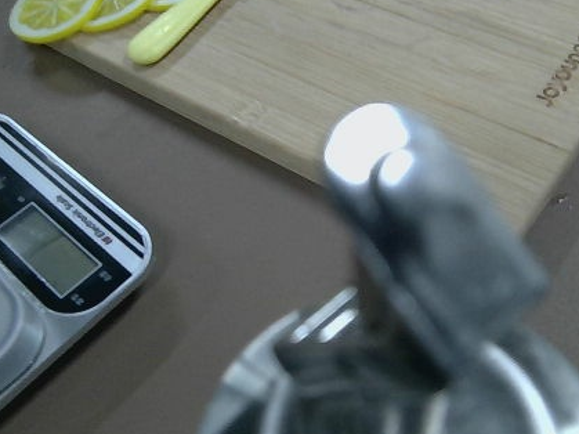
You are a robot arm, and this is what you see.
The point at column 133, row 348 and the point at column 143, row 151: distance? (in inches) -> 4.4 inches
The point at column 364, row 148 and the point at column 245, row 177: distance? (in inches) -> 5.1 inches
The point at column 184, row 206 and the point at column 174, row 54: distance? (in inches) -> 3.6 inches
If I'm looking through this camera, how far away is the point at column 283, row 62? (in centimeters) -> 33.8 centimeters
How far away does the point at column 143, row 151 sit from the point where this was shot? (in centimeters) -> 33.9 centimeters
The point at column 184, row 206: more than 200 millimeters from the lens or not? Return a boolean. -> True
